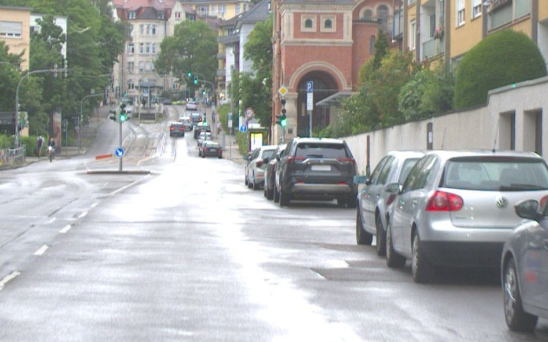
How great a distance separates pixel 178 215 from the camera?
33.4m

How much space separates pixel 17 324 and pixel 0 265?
6127mm

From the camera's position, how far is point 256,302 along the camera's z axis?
17475mm

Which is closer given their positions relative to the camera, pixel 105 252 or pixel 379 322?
pixel 379 322

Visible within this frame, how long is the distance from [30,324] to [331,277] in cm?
620

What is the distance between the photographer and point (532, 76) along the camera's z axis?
4362 cm

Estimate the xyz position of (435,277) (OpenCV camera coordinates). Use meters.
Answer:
(1.72, 1.13, 21.19)

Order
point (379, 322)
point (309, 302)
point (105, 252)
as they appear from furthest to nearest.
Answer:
point (105, 252) → point (309, 302) → point (379, 322)

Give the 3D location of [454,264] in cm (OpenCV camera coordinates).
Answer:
(195, 101, 2149)

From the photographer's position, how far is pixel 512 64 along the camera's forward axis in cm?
5256

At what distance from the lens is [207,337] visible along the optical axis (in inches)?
570

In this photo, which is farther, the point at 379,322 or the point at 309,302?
the point at 309,302

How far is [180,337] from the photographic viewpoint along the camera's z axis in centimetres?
1447

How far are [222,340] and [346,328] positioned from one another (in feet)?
4.77

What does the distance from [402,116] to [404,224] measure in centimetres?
4554

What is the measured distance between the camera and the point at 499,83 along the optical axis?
52.6 m

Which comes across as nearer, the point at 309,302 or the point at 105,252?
the point at 309,302

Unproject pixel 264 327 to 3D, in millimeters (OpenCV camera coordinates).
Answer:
(-75, 1206, 15426)

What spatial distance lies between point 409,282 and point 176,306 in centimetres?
399

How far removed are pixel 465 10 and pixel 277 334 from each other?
62379mm

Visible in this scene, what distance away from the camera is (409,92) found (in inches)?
2543

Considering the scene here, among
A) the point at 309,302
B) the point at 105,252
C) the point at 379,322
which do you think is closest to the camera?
the point at 379,322

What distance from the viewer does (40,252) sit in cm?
2332
